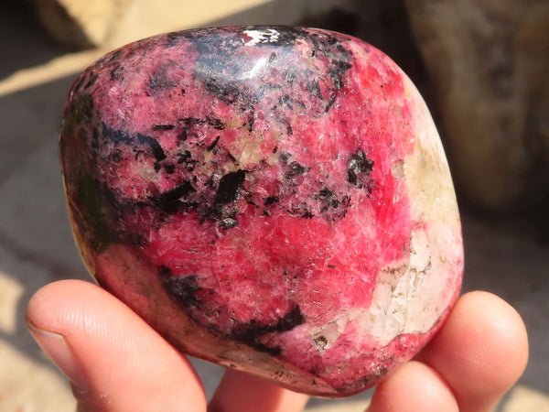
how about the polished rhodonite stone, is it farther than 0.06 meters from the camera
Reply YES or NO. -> YES
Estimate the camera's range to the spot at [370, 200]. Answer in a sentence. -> Measured from the camera, the spot at [370, 200] is 0.152 meters away.
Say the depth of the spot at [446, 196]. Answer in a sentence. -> Relative to the camera, the spot at [446, 196] sits at a depth of 0.166 meters.
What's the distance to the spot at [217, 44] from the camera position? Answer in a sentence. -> The distance between the camera and the spot at [217, 44] comes out to 0.149 meters.
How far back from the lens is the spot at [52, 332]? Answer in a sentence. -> In camera coordinates, the spot at [52, 332] has a depth of 0.146 meters.
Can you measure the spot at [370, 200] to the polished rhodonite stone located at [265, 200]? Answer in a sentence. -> The 3D distance between the spot at [370, 200] and the polished rhodonite stone located at [265, 200] comes to 0.018 meters.
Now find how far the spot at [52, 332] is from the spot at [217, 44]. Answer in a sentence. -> The spot at [52, 332] lies at a distance from the spot at [217, 44] of about 0.052 meters.
